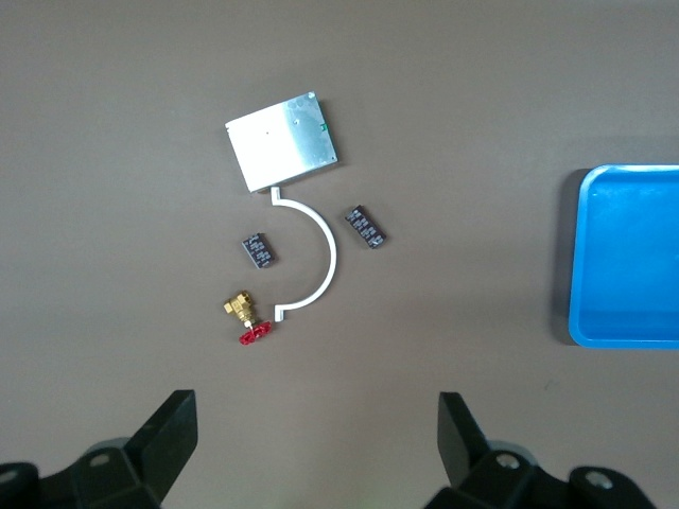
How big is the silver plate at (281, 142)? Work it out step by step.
Actual size: about 12.8 cm
Edges: (238, 158), (325, 126)
Apparent size = sqrt((325 - 238)^2 + (158 - 126)^2) = 93 px
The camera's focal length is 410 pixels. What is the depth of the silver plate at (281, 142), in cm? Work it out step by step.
Depth = focal length * actual size / apparent size = 410 * 12.8 / 93 = 56.4 cm
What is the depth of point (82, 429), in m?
0.668
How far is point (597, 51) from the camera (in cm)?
56.8
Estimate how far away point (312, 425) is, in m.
0.658
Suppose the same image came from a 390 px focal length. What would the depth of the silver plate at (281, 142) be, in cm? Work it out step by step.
Depth = focal length * actual size / apparent size = 390 * 12.8 / 93 = 53.7 cm
